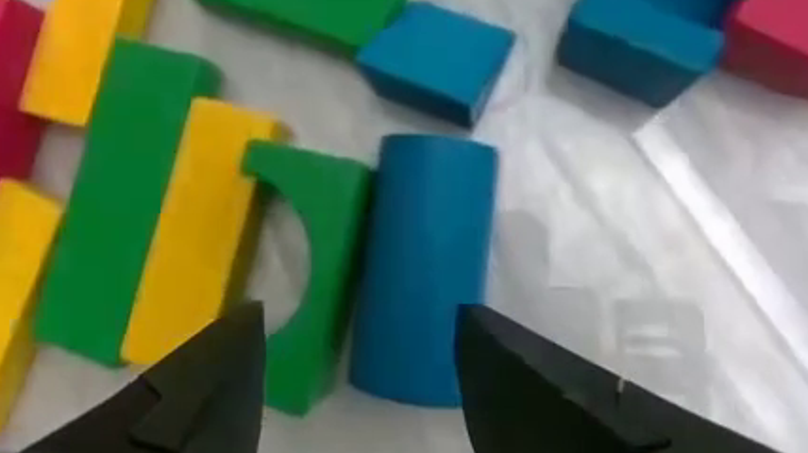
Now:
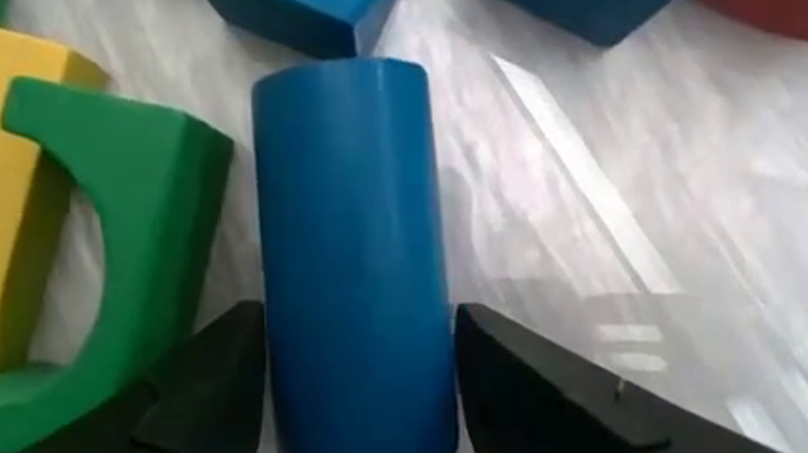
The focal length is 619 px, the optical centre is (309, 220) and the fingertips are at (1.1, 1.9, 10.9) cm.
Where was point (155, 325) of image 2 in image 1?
[339, 305]
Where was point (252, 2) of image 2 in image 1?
[399, 87]
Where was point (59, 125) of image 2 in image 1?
[278, 171]
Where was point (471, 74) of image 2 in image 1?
[554, 127]
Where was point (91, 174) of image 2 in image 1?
[302, 205]
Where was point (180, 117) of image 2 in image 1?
[358, 166]
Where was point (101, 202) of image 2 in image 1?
[309, 224]
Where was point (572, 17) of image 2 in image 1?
[632, 89]
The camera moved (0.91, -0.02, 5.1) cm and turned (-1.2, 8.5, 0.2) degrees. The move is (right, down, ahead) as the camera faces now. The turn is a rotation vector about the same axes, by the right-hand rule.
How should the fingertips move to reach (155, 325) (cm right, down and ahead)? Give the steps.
Match in image 1: (339, 305)
Lens distortion: small
With the camera's turn undone = (339, 305) rotated by (1.2, -8.5, -0.2) degrees = (247, 292)
Parallax in x = 247 - 155 = 92 px
Pixels from centre = 247 - 309 = -62 px
Depth = (focal length * move right - pixels from centre * move ahead) / parallax = (619 * 0.91 - (-62) * 5.1) / 92 = (563.29 - (-316.2)) / 92 = 879.49 / 92 = 9.6 cm
Right of the camera = (x - centre x) * depth / focal length = (155 - 309) * 9.6 / 619 = -2.4 cm
Down from the camera = (y - centre y) * depth / focal length = (325 - 220) * 9.6 / 619 = 1.6 cm
Offset = (right, down, depth) - fingertips = (-2.4, 1.6, 9.6) - (1.1, 1.9, 10.9) = (-3.5, -0.3, -1.3) cm
If I closed now, would that point be between the fingertips? maybe
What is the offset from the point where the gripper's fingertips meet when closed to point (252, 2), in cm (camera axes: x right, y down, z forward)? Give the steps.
Match in image 1: (399, 87)
Lens distortion: small
With the camera's turn undone = (399, 87) rotated by (1.2, -8.5, -0.2) degrees = (306, 75)
Parallax in y = 75 - 2 = 73 px
Pixels from centre = 75 - 220 = -145 px
Depth = (focal length * move down - pixels from centre * move ahead) / parallax = (619 * (-0.02) - (-145) * 5.1) / 73 = (-12.38 - (-739.5)) / 73 = 727.12 / 73 = 10.0 cm
Right of the camera = (x - centre x) * depth / focal length = (252 - 309) * 10.0 / 619 = -0.9 cm
Down from the camera = (y - centre y) * depth / focal length = (2 - 220) * 10.0 / 619 = -3.5 cm
Offset = (right, down, depth) - fingertips = (-0.9, -3.5, 10.0) - (1.1, 1.9, 10.9) = (-2.0, -5.4, -0.9) cm
If I closed now, would that point be between the fingertips? no
